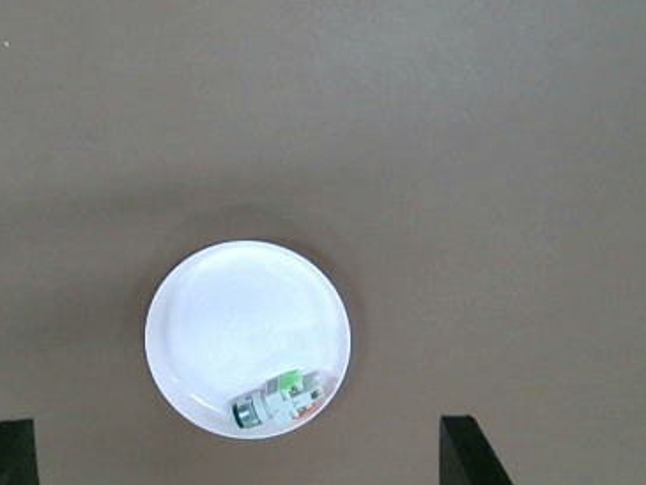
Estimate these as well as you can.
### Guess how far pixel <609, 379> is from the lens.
65.1cm

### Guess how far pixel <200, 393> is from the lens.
63.4cm

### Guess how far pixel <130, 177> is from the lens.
60.1cm

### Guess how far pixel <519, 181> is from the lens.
61.0cm

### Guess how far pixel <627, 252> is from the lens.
62.6cm

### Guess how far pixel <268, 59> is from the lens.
58.2cm

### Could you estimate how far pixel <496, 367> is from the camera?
64.6cm

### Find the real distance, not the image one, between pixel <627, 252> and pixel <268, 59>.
36.1cm

